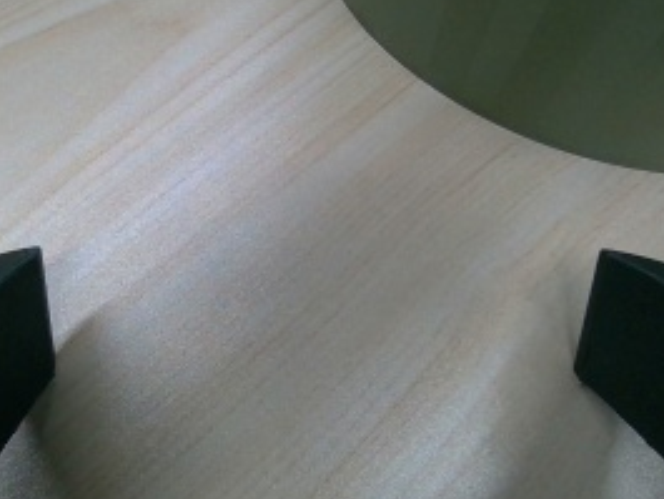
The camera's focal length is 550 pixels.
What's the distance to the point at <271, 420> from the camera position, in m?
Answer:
0.093 m
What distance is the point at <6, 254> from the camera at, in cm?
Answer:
7.5 cm
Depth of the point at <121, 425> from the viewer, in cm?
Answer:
9.0 cm
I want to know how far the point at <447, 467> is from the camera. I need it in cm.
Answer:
9.4 cm
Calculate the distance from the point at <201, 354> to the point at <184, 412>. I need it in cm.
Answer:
1.0 cm
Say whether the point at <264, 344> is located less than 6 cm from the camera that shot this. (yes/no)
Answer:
No
